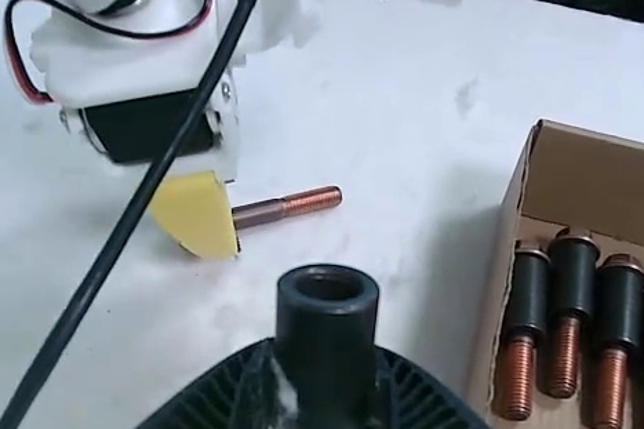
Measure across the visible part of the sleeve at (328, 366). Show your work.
True size ≈ 1.9 cm
Endpoints: (277, 365), (375, 368)
Size in the image = sqrt((375 - 277)^2 + (368 - 365)^2) = 98 px
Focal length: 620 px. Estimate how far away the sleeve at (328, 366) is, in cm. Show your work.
Distance from the camera = focal length * true size / size in the image = 620 * 1.9 / 98 = 12.0 cm
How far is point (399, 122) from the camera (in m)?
0.322
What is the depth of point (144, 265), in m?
0.253
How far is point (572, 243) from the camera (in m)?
0.249
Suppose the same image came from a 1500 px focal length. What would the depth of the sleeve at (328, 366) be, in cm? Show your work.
Distance from the camera = focal length * true size / size in the image = 1500 * 1.9 / 98 = 29.1 cm
